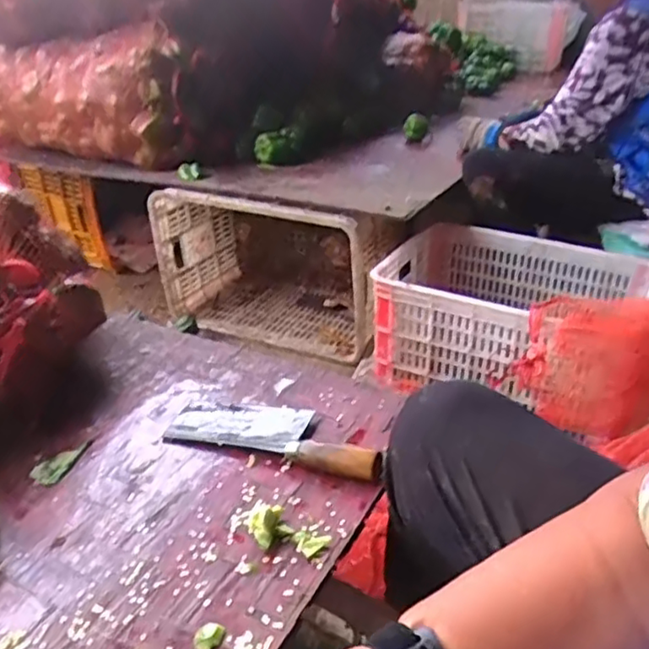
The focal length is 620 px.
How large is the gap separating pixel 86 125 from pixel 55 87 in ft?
0.325

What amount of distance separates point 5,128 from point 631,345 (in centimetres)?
157.0

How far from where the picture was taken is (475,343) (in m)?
1.116

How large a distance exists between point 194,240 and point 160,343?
76.4cm

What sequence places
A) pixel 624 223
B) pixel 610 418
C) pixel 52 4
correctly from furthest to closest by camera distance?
pixel 52 4 > pixel 624 223 > pixel 610 418

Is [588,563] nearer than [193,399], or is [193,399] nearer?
[588,563]

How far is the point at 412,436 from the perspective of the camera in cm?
50.9

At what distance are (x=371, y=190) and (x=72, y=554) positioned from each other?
1.029 m

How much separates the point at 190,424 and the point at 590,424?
725 mm

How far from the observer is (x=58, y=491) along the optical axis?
2.056 ft

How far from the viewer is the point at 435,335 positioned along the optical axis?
115.7 cm

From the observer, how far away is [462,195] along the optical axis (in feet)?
4.784

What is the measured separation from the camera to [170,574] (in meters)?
0.533

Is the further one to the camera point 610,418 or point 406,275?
point 406,275

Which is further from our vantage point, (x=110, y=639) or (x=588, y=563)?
(x=110, y=639)

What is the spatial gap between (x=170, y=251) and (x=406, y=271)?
55.9 centimetres

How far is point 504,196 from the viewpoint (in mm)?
1417

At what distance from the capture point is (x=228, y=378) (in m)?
0.785

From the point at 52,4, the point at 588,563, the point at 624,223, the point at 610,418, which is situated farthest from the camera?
the point at 52,4

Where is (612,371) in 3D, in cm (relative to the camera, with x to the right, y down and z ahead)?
(48.5, 8.0, 99.3)

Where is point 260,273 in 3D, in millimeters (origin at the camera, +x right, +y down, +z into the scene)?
(-182, -148, 1831)

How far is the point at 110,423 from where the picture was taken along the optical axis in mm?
721

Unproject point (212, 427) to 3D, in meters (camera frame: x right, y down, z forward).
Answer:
(-0.121, 0.114, 0.693)
